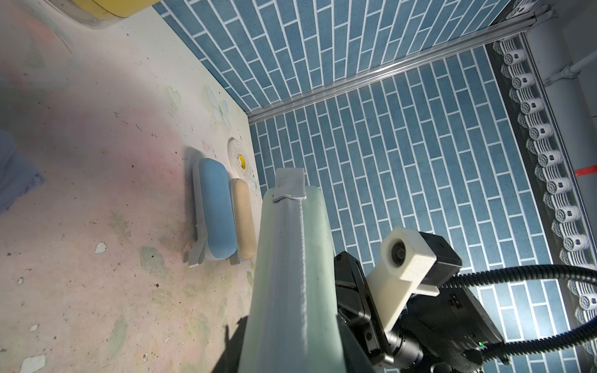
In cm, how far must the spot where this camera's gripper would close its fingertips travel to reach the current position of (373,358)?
11.2

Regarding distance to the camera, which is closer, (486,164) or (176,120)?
(176,120)

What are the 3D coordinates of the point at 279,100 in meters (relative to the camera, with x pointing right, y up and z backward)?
(-0.048, 0.348, -0.781)

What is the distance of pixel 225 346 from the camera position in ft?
1.24

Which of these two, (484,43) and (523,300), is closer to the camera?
(523,300)

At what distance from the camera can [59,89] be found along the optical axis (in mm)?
210

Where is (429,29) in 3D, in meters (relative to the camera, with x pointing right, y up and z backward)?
(0.404, 0.467, -0.612)

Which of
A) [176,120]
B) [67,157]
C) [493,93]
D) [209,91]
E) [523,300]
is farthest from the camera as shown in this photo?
[493,93]

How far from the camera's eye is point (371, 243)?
71.8 cm

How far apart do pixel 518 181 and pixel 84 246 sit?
100.8 cm

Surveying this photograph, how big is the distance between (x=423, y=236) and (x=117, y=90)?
38.2 cm

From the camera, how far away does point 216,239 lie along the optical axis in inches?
13.67

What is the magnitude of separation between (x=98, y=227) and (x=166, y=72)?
28.8 cm

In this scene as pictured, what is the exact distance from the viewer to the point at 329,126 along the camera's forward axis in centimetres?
76.6

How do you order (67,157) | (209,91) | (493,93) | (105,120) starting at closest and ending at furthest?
(67,157) → (105,120) → (209,91) → (493,93)

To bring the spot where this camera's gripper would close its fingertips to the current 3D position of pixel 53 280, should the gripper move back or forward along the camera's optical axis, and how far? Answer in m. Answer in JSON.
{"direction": "forward", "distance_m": 0.081}

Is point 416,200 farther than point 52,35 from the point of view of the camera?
Yes

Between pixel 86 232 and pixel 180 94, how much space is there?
29.5 cm

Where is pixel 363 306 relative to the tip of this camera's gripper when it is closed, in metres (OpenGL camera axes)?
(0.061, -0.036, -0.085)

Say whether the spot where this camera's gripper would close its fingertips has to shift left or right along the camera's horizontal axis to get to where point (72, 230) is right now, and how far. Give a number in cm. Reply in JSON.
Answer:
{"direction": "left", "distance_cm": 20.7}

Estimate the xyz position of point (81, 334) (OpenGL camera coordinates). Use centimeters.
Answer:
(-18.9, -11.3, -18.7)

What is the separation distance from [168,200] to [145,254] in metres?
0.08

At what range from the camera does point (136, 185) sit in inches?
10.70

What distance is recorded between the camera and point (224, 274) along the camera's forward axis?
16.47 inches

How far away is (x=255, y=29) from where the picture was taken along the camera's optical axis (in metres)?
0.49

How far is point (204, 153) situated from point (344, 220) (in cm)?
50.1

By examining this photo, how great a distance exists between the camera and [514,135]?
654 millimetres
